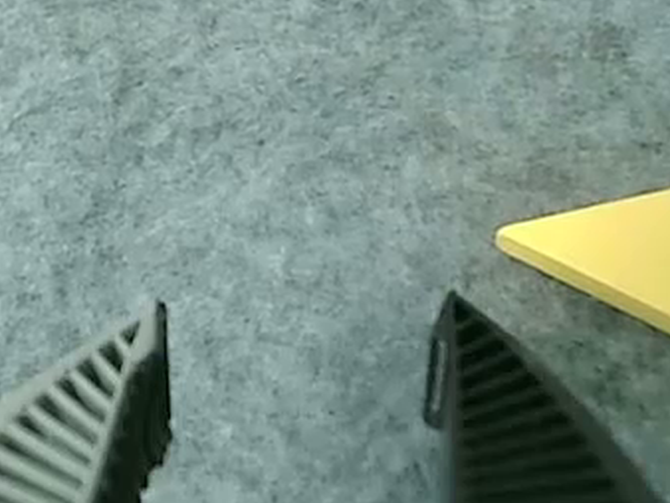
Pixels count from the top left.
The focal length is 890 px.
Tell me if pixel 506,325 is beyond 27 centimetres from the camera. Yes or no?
no
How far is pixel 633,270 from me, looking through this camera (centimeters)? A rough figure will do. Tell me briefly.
Depth: 18 centimetres.
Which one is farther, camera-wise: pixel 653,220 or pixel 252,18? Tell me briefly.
Pixel 252,18 is further.
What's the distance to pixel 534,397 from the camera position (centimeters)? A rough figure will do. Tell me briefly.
Approximately 10 centimetres.
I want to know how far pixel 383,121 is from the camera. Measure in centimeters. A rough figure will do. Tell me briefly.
The camera is 21 centimetres from pixel 383,121.
